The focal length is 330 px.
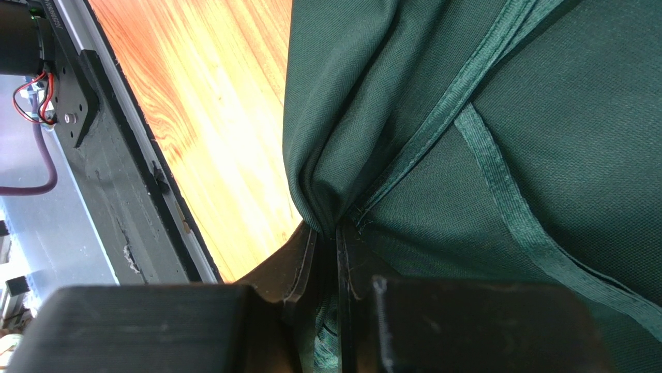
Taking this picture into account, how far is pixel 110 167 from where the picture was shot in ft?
0.967

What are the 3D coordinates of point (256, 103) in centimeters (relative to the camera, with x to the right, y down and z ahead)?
(-3.7, -4.3, 17.6)

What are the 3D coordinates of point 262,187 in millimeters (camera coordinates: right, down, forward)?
(-36, 1, 186)

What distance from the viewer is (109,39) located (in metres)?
0.259

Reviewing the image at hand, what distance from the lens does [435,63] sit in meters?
0.118

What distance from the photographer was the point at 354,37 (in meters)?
0.120

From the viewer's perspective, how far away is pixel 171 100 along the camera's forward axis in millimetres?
224

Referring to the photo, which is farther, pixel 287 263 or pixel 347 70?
pixel 347 70

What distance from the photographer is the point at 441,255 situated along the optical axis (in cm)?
13.1

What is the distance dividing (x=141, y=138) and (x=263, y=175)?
0.149 m

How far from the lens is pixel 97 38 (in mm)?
278

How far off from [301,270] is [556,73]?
0.096 m

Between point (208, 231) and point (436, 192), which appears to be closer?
point (436, 192)

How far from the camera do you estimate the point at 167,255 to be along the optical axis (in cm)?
26.2

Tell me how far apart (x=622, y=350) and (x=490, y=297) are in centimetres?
11.0

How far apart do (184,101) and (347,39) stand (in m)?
0.136

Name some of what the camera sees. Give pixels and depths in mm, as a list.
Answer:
- napkin (498, 117): 112 mm

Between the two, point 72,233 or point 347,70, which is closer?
point 347,70
